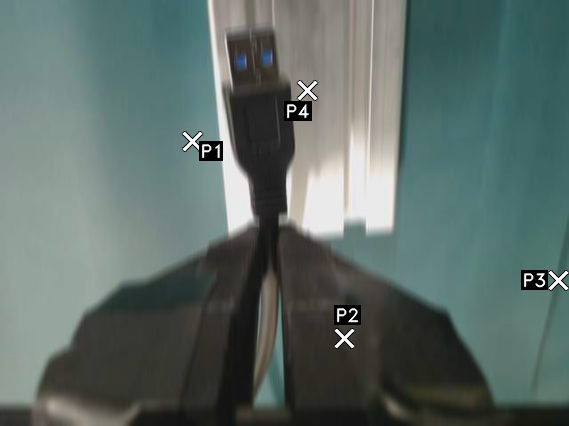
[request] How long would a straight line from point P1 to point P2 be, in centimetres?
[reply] around 16.1 cm
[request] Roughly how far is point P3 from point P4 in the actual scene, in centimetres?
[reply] around 15.3 cm
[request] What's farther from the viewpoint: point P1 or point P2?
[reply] point P1
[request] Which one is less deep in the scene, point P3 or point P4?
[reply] point P4
